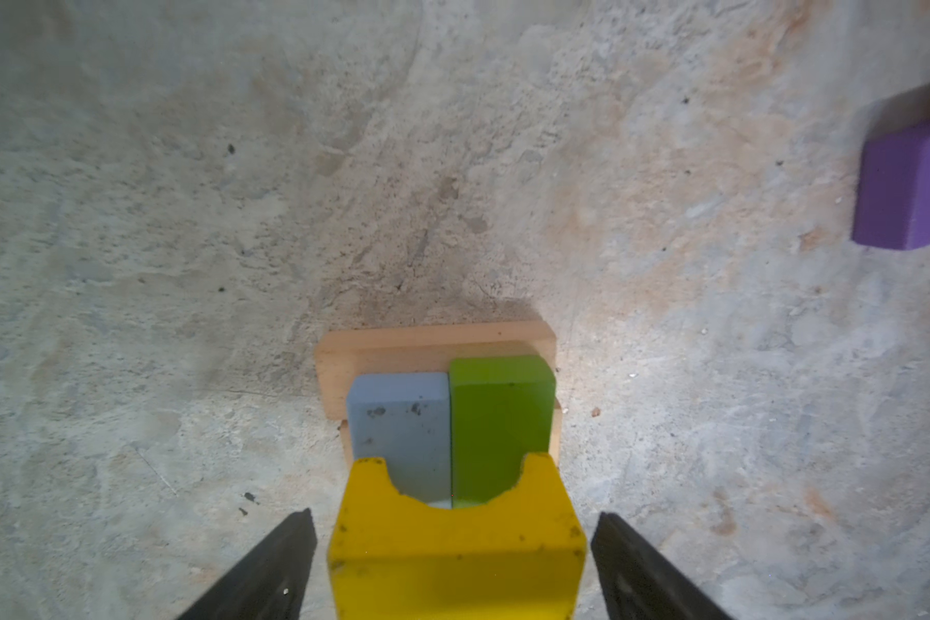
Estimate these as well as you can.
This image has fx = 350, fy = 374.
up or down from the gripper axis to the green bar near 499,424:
up
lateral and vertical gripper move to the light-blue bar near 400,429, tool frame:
1.4 centimeters left, then 2.1 centimeters up
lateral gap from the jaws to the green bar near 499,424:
1.4 centimeters right
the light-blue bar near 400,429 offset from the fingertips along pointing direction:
1.5 centimeters
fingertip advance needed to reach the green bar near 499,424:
1.6 centimeters
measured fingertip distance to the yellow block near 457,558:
2.0 centimeters
